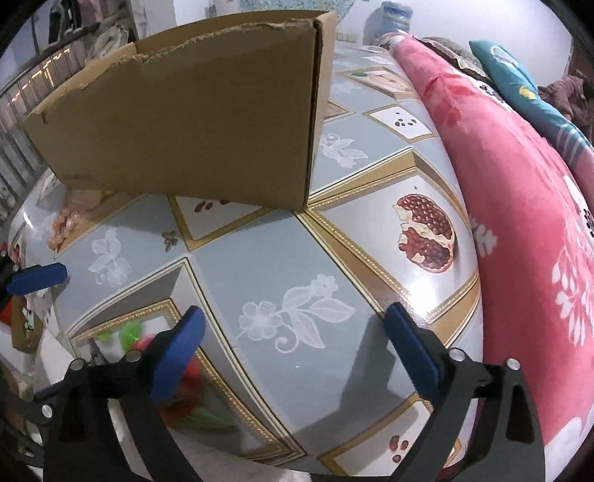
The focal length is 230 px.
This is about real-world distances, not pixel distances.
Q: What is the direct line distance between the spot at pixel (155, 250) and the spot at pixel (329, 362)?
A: 127 millimeters
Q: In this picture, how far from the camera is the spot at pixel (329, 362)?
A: 106 millimeters
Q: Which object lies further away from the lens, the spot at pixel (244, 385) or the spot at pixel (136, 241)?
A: the spot at pixel (136, 241)
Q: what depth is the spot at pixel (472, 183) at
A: 208 millimeters
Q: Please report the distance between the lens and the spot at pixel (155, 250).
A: 135 millimeters
